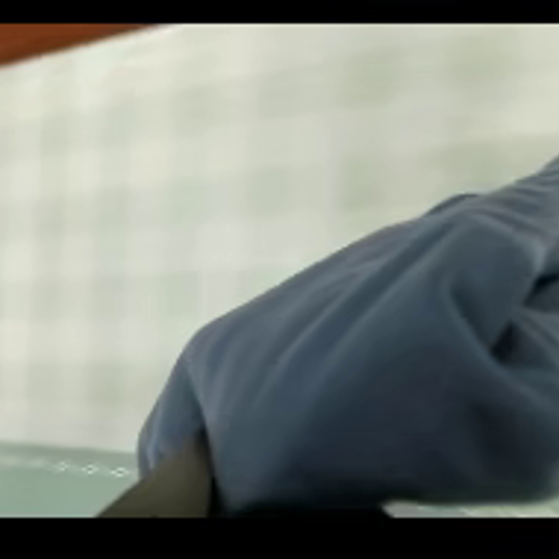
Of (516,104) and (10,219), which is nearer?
(516,104)

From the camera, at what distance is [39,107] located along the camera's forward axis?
0.670 meters

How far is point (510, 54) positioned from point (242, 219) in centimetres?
23.0

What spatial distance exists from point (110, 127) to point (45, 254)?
0.461 ft

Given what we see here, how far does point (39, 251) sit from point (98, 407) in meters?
0.170

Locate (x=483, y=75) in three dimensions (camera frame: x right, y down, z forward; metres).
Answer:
(0.141, -0.142, 0.488)

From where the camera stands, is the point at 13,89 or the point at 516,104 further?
the point at 13,89

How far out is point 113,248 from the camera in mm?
621

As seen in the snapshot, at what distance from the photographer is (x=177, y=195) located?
59.5cm

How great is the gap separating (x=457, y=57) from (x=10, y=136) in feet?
1.458

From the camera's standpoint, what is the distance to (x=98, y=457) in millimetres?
611

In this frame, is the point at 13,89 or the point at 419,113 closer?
the point at 419,113

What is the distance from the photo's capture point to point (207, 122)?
586 mm

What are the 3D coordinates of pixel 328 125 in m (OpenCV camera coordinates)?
(0.038, -0.121, 0.537)

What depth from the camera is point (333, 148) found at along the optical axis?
53.4 cm

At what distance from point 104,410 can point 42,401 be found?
7.8cm

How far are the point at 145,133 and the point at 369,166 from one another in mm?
216

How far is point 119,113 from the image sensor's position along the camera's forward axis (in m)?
0.628

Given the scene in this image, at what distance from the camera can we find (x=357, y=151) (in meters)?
0.525

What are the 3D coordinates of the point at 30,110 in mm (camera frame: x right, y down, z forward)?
(-251, -171, 674)

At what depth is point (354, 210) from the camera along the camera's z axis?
0.524 meters
